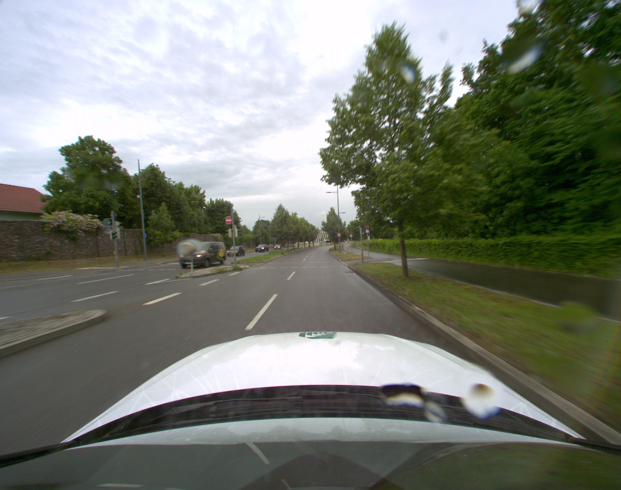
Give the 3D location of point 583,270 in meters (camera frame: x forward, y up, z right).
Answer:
(7.41, -0.84, 8.58)

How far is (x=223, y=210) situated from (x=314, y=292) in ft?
174

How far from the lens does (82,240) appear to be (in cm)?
1998

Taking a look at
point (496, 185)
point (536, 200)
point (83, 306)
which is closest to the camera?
point (83, 306)

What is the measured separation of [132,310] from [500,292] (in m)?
9.12

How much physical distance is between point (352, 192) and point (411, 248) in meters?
12.1

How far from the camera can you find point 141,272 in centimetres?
1515

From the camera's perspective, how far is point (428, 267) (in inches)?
466

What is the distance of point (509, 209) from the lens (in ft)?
38.4

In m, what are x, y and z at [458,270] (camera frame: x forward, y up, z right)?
(10.00, -1.17, 6.16)

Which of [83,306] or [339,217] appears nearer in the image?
[83,306]

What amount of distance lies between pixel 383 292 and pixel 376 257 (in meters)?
13.9

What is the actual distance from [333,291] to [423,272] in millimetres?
4778

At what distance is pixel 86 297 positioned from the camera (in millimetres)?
7756

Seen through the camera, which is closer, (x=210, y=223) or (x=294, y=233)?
(x=294, y=233)

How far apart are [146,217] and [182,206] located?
16.0 feet

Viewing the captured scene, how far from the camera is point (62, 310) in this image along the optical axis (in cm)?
602

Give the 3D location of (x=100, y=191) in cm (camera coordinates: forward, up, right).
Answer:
(2583, 576, -2379)

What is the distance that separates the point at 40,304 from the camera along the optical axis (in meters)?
6.92

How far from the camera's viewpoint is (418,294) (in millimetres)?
6385

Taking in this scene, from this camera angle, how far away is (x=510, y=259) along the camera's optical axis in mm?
10184

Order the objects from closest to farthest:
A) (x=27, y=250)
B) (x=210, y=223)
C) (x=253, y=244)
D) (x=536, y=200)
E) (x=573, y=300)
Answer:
(x=573, y=300) < (x=536, y=200) < (x=27, y=250) < (x=210, y=223) < (x=253, y=244)
